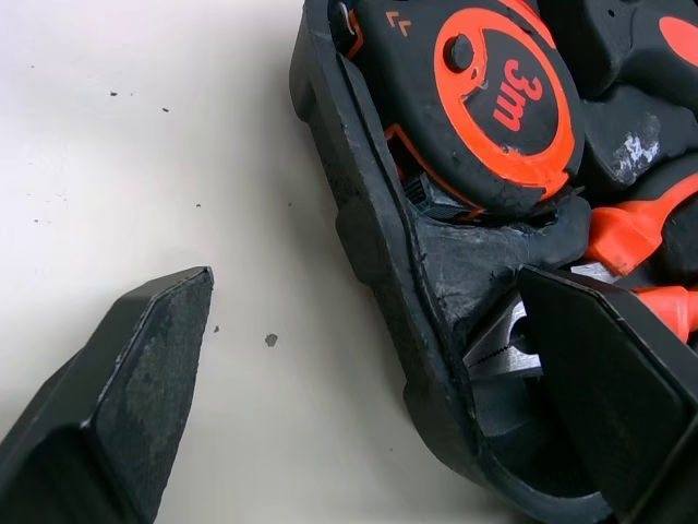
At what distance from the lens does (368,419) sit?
0.103 metres

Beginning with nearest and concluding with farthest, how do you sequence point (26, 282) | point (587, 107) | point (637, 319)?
point (637, 319) → point (26, 282) → point (587, 107)

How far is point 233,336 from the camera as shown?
99mm

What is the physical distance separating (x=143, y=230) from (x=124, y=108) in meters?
0.032

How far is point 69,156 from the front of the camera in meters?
0.098

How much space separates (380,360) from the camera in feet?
0.355

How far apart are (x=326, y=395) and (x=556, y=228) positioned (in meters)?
0.073

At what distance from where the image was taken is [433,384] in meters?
0.085

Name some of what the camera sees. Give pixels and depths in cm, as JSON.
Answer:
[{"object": "tape measure", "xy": [492, 97], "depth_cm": 10.0}]

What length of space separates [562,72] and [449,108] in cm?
4.4

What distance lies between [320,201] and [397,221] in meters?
0.032

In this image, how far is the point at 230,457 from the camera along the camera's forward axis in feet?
0.300

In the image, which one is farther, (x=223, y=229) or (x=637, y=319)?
(x=223, y=229)

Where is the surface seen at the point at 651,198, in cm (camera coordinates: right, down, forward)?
(8.8, -1.8, 12.4)

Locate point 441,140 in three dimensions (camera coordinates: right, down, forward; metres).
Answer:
(0.020, -0.026, 0.093)

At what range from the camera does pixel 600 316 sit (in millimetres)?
70

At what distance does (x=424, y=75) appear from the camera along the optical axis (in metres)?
0.093

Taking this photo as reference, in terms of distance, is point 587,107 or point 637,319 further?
point 587,107
